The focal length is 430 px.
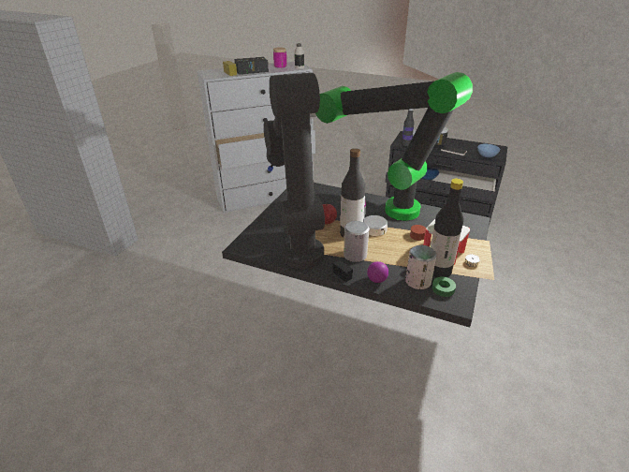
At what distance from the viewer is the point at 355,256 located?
1302mm

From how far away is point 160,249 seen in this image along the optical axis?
246.9 cm

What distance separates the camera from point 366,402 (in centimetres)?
164.6

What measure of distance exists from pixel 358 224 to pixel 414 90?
16.83 inches

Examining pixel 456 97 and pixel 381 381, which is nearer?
pixel 456 97

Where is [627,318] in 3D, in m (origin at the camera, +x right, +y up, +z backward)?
(1.483, -0.392, -1.984)

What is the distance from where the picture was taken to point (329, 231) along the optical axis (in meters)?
1.460

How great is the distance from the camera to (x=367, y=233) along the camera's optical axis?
1.273 meters

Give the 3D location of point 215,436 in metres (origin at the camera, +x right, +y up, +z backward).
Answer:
(-0.351, -0.717, -1.543)

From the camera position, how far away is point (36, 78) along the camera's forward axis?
1906 millimetres

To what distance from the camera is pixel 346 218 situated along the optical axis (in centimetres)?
138.1

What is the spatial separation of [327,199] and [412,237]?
0.380m

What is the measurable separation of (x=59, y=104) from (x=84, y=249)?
87.1cm

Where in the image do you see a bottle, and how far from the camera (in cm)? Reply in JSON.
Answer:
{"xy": [352, 193], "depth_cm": 132.2}

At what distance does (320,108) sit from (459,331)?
1.199 metres

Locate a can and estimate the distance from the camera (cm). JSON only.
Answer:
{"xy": [376, 225], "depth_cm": 142.8}

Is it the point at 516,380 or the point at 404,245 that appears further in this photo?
the point at 516,380

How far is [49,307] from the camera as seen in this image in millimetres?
2093

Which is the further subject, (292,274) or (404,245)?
(404,245)
